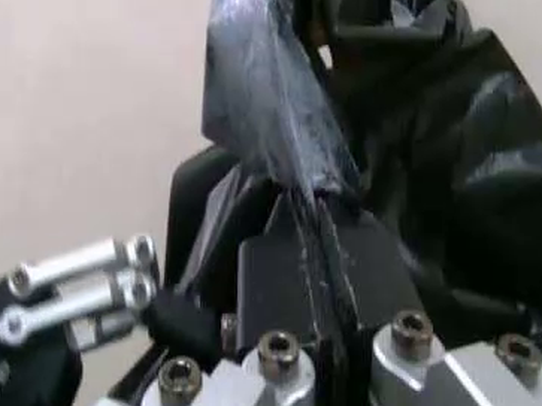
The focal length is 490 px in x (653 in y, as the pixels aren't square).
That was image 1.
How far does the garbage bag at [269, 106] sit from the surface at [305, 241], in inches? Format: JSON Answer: {"result_in": 1.2}
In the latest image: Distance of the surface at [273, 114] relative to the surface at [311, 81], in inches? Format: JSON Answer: {"result_in": 0.5}
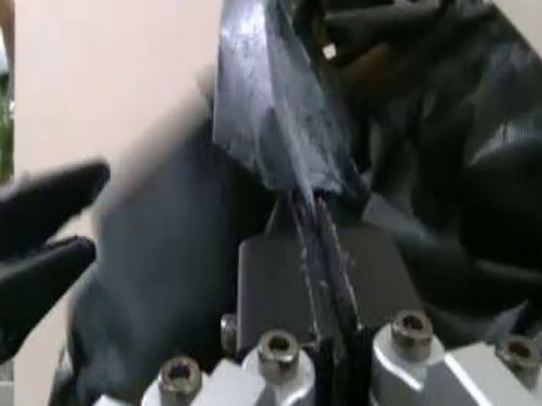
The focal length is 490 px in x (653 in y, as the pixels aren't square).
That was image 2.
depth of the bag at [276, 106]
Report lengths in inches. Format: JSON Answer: {"result_in": 4.9}
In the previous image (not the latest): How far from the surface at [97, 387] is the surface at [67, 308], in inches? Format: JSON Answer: {"result_in": 12.3}
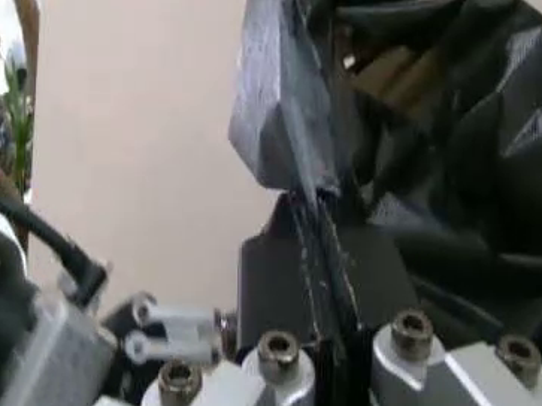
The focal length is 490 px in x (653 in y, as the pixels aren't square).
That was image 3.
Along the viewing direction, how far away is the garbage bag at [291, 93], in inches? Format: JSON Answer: {"result_in": 4.9}
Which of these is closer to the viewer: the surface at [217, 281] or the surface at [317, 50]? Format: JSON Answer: {"result": "surface at [317, 50]"}
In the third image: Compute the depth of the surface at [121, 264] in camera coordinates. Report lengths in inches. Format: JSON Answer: {"result_in": 21.7}
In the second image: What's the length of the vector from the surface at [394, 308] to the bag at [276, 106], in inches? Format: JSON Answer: {"result_in": 2.1}
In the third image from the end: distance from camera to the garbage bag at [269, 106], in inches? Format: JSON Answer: {"result_in": 4.9}
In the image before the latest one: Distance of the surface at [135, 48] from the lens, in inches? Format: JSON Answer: {"result_in": 21.0}
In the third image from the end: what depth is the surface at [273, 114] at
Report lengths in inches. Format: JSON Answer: {"result_in": 4.9}
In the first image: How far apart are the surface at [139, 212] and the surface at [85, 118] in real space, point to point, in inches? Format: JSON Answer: {"result_in": 4.1}
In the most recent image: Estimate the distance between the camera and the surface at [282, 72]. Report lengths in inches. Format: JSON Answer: {"result_in": 4.9}
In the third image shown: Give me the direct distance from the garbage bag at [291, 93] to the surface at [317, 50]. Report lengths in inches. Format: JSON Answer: {"result_in": 0.6}
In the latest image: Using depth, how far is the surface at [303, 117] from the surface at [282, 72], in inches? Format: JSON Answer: {"result_in": 0.4}
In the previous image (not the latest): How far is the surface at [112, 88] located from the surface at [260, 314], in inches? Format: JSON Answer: {"result_in": 19.9}
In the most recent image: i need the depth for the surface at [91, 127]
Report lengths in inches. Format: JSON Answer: {"result_in": 23.2}
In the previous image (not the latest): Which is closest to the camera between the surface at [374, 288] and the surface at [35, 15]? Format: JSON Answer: {"result": "surface at [374, 288]"}
